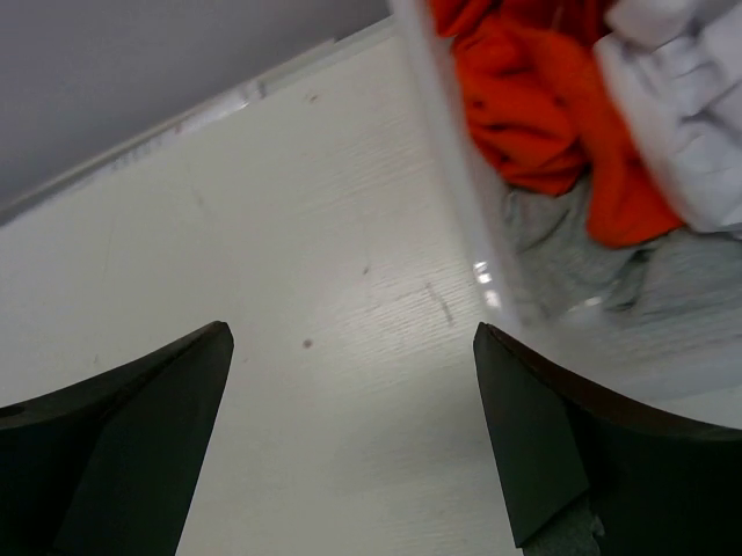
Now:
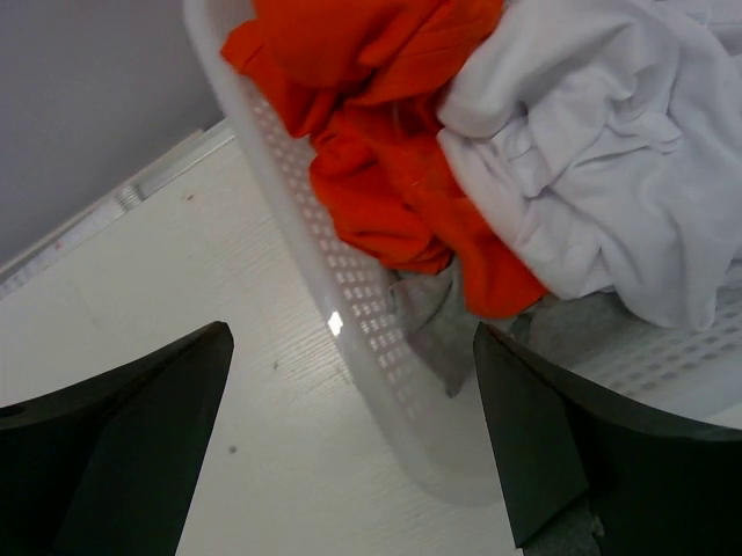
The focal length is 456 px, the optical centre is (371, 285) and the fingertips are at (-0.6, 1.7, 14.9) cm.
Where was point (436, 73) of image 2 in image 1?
out of view
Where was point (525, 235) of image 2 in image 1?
[672, 156]
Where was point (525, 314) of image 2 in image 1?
[644, 250]
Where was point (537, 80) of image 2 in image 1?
out of view
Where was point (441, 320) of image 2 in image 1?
[548, 247]
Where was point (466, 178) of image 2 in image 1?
[620, 91]
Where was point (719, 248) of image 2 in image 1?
out of view
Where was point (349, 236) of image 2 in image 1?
[483, 133]
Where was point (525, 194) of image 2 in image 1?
[682, 113]
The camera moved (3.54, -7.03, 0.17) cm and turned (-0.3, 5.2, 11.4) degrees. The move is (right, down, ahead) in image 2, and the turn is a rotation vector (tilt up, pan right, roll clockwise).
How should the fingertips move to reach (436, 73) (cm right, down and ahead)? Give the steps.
Same point in image 1: out of view, so can't triangulate
Depth by eye ≈ 21.3 cm
Right of the camera = (x - centre x) * depth / focal length = (436 - 371) * 21.3 / 456 = 3.0 cm
Down from the camera = (y - centre y) * depth / focal length = (73 - 285) * 21.3 / 456 = -9.9 cm
Offset = (right, down, depth) - fingertips = (3.0, -9.9, 21.3) - (-0.6, 1.7, 14.9) = (3.6, -11.6, 6.4) cm
Between the fingers? no
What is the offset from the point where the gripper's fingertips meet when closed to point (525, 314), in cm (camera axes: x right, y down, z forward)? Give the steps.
Same point in image 1: (644, 250)
Lens distortion: small
Without the rotation = (644, 250) rotated by (0.3, -5.2, -11.4) degrees = (579, 202)
Shift in y = 202 - 314 = -112 px
Pixels from centre = 202 - 285 = -83 px
Depth = (focal length * move down - pixels from centre * move ahead) / shift = (456 * (-7.03) - (-83) * 0.17) / (-112) = (-3205.68 - (-14.11)) / (-112) = -3191.57 / (-112) = 28.5 cm
Right of the camera = (x - centre x) * depth / focal length = (525 - 371) * 28.5 / 456 = 9.6 cm
Down from the camera = (y - centre y) * depth / focal length = (314 - 285) * 28.5 / 456 = 1.8 cm
Offset = (right, down, depth) - fingertips = (9.6, 1.8, 28.5) - (-0.6, 1.7, 14.9) = (10.2, 0.1, 13.6) cm
Between the fingers? no
